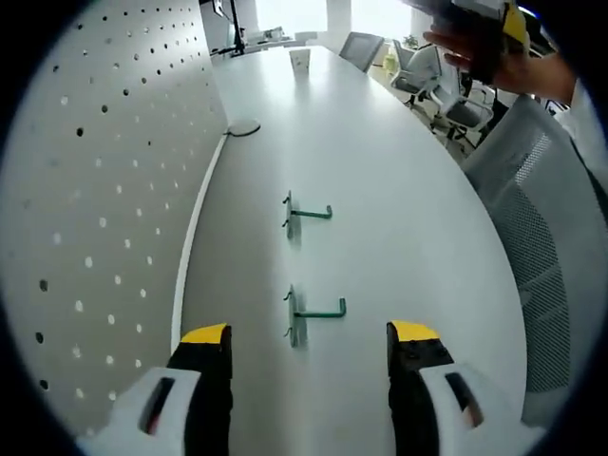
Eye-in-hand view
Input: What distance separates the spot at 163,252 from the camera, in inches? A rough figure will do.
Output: 5 in
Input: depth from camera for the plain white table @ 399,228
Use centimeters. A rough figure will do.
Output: 18 cm
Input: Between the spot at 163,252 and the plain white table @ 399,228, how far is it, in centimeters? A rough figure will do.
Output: 21 cm
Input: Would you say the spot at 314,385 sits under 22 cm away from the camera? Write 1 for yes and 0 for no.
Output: 1
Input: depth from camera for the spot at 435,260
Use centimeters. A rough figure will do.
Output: 16 cm
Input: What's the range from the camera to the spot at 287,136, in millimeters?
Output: 267 mm
